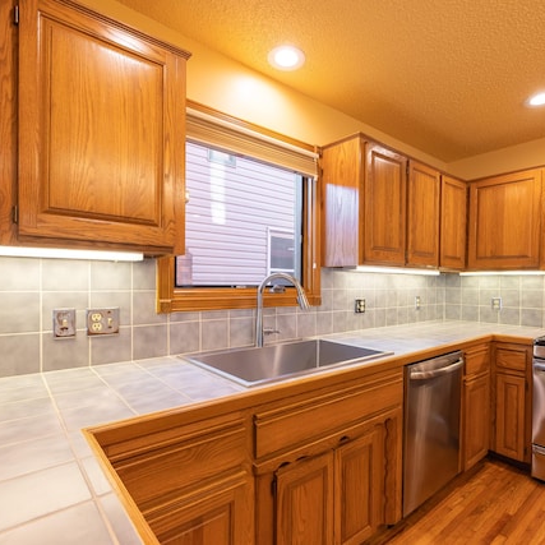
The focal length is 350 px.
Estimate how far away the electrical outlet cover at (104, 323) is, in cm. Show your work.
Edges: (86, 321), (119, 321)
Physical size ≈ 13.5 cm
Apparent size = 119 − 86 = 33 px
Distance = focal length × physical size ÷ apparent size = 350 × 13.5 ÷ 33 = 143.2 cm
